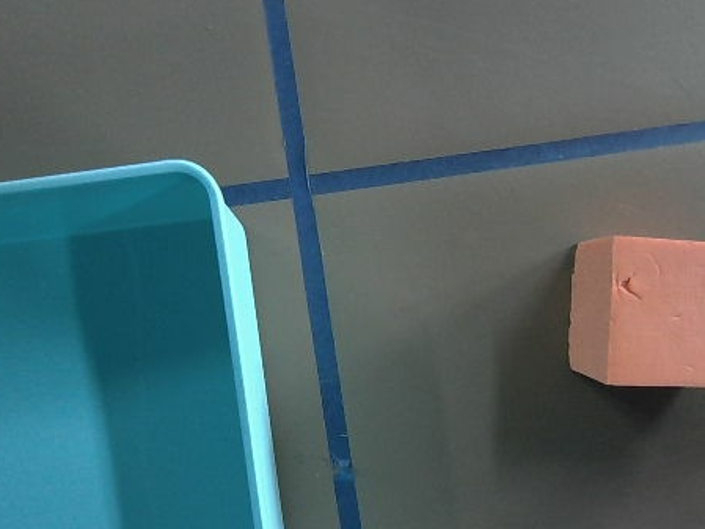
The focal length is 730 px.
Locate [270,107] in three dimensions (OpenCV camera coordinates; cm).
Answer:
(-3.8, -7.4, 34.9)

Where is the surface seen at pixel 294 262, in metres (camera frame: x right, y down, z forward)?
(-0.027, -0.001, 0.349)

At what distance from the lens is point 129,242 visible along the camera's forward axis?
348 millimetres

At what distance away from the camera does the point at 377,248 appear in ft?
1.142

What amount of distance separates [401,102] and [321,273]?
0.295 ft

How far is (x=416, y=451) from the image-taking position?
34.7 cm

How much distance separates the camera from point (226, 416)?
347mm

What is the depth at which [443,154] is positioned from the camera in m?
0.348

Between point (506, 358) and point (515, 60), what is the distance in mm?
144

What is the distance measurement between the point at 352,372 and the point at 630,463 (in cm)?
14.3

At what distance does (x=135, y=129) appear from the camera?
1.147ft

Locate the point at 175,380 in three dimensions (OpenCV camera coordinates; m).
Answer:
(-0.083, 0.054, 0.347)

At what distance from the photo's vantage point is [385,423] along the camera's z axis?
13.68 inches

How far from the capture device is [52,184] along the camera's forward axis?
24.9 centimetres

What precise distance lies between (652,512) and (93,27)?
1.157ft

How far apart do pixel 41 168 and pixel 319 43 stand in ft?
0.463

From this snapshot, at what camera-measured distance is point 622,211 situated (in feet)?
1.138

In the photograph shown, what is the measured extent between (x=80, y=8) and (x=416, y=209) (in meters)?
0.181
